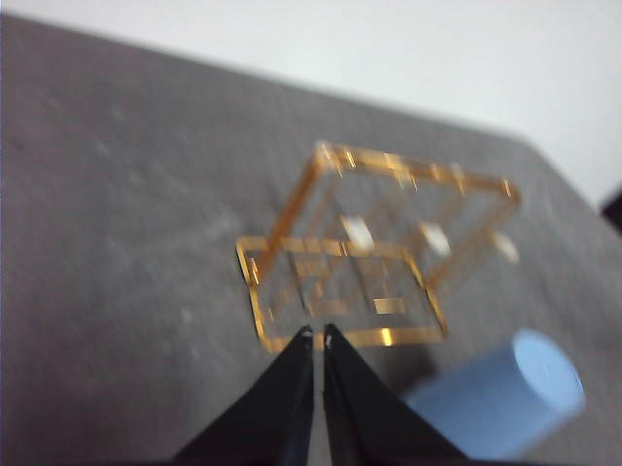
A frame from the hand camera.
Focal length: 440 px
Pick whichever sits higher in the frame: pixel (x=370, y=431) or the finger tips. The finger tips are higher in the frame.
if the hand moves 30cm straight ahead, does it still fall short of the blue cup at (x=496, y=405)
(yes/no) no
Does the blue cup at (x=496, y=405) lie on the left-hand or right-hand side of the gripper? The answer is right.
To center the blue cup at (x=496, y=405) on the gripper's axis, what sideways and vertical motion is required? It's 11.8cm to the right and 14.2cm down in the gripper's frame.
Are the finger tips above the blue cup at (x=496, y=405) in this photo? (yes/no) Yes.
